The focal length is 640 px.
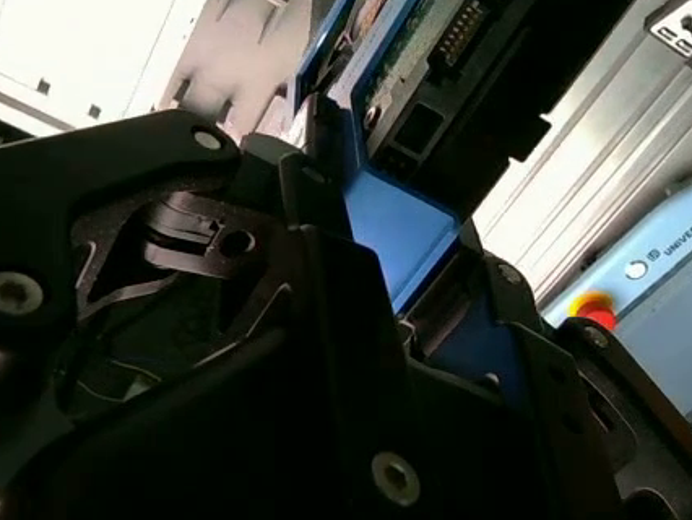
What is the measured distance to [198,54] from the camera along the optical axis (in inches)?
17.40

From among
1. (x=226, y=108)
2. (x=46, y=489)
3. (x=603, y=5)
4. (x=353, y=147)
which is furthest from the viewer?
(x=226, y=108)

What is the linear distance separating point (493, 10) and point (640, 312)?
1.619 ft

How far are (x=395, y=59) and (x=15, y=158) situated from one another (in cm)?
9.1

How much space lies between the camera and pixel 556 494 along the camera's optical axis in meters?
0.08

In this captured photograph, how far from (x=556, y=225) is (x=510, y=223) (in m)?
0.04

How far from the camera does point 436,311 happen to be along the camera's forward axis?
133 millimetres

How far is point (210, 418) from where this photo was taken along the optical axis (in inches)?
2.83

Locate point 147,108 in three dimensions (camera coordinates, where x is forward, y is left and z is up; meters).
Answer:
(0.470, 0.149, 0.114)

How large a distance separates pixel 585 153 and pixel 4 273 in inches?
19.61

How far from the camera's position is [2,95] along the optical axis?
1.515 ft

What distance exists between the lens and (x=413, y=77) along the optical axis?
0.423 ft

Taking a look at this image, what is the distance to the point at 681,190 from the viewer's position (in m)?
0.49

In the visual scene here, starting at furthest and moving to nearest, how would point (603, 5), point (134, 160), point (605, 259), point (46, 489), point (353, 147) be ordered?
point (605, 259), point (353, 147), point (603, 5), point (134, 160), point (46, 489)

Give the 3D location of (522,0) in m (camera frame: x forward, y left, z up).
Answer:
(0.116, -0.033, 0.048)

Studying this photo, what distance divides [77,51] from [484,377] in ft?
1.43

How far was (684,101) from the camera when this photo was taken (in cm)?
48.3

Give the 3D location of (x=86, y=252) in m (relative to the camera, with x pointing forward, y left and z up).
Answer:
(0.090, 0.037, 0.001)

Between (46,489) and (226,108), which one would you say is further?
(226,108)

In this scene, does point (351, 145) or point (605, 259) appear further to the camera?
point (605, 259)

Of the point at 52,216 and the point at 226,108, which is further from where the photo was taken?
the point at 226,108

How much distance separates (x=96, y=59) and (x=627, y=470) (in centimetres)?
44.5

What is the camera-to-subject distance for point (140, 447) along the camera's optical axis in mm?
65
